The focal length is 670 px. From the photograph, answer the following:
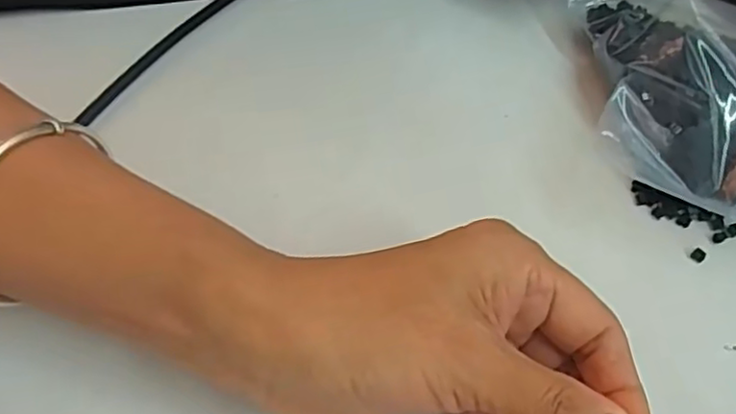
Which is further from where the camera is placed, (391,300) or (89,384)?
(89,384)

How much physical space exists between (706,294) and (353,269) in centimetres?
15.2

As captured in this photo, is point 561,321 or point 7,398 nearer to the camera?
point 561,321

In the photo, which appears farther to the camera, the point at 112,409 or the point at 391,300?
the point at 112,409

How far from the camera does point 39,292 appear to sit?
0.760ft

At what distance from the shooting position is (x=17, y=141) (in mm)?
236

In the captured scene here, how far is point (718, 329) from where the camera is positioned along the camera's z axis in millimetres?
253

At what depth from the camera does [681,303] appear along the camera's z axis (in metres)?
0.259

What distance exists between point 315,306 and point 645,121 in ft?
0.523

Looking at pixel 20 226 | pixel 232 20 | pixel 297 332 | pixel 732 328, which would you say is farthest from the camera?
pixel 232 20

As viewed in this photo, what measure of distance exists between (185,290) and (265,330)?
0.028m

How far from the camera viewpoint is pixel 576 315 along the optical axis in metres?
0.209

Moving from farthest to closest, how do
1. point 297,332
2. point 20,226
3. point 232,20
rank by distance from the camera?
point 232,20, point 20,226, point 297,332

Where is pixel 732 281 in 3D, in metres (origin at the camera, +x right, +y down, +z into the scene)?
(0.151, 0.031, 0.261)

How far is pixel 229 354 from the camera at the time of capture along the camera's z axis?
208 mm

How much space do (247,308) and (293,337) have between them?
0.016 meters

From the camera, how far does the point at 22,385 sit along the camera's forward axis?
0.880 ft

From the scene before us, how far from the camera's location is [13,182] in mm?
226

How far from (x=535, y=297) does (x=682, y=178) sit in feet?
0.329

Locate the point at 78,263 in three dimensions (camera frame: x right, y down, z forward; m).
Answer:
(-0.085, 0.016, 0.216)

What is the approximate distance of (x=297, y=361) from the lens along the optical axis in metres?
0.196

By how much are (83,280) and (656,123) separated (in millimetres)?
217

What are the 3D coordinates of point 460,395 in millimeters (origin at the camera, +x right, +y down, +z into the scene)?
(27, 53, 189)
